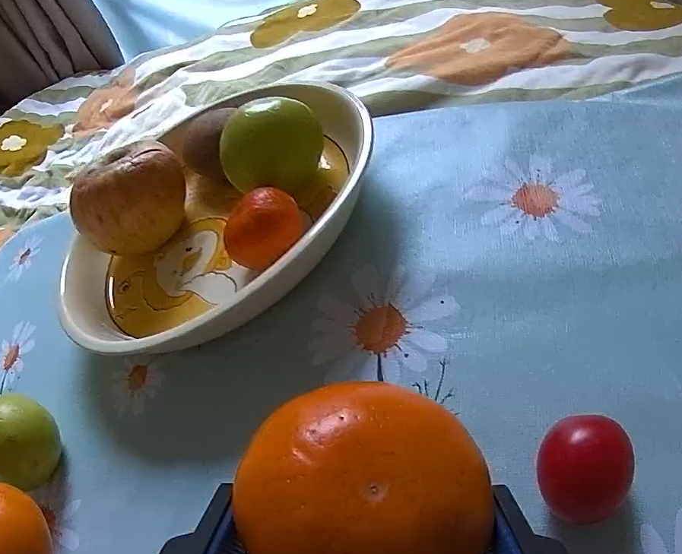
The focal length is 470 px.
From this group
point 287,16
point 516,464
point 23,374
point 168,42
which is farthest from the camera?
point 168,42

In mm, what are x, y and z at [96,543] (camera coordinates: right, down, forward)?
(-118, 118, 170)

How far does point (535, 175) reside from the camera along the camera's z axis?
8.44 inches

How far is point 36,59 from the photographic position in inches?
48.21

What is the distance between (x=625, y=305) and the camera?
0.16m

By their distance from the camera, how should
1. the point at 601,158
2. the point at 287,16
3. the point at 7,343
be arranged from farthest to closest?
the point at 287,16 → the point at 7,343 → the point at 601,158

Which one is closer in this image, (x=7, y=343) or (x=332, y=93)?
(x=332, y=93)

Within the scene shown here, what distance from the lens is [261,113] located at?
0.733 feet

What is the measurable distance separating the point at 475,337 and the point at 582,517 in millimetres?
80

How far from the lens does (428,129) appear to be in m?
0.26

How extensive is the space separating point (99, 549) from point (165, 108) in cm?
92.3

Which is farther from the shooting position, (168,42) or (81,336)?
(168,42)

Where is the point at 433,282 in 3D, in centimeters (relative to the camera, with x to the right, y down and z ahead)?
(3.9, 0.2, 19.4)

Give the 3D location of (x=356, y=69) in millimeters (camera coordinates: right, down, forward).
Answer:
(22, -352, 730)

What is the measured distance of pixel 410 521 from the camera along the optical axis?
0.08 meters

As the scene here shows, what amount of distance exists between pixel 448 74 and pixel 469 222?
48.5 centimetres

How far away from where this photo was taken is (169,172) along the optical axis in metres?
0.24

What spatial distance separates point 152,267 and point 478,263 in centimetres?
18.2

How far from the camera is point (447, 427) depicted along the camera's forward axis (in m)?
0.10

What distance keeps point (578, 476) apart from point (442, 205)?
14.4 centimetres

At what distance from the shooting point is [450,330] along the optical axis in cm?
17.8

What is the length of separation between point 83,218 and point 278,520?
0.21m

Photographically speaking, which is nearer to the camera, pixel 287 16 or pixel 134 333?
pixel 134 333
